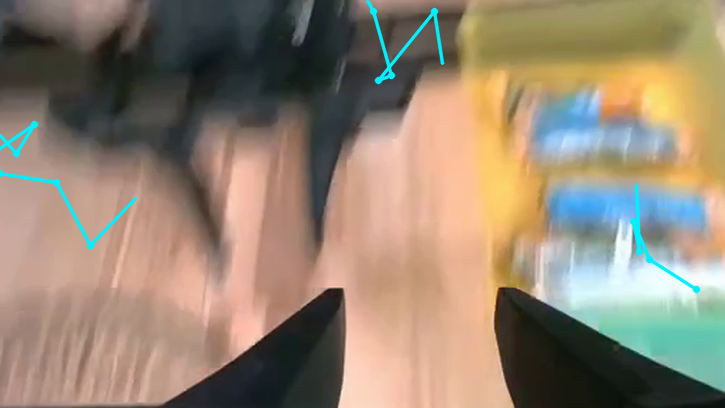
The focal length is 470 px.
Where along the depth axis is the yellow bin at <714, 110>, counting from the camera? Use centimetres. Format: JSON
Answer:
{"result_cm": 34.4}
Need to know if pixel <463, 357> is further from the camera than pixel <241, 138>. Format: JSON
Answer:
{"result": false}
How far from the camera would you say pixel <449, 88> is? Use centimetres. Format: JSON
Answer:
{"result_cm": 44.6}
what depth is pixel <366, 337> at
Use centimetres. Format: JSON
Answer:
{"result_cm": 33.3}
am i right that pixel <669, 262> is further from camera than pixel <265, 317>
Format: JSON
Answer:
{"result": false}
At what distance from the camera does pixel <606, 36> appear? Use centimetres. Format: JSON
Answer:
{"result_cm": 39.9}
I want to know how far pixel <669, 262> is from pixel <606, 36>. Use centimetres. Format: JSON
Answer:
{"result_cm": 21.1}
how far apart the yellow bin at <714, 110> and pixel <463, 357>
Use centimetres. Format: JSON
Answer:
{"result_cm": 26.5}
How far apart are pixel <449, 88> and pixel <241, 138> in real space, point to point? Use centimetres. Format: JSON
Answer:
{"result_cm": 20.4}
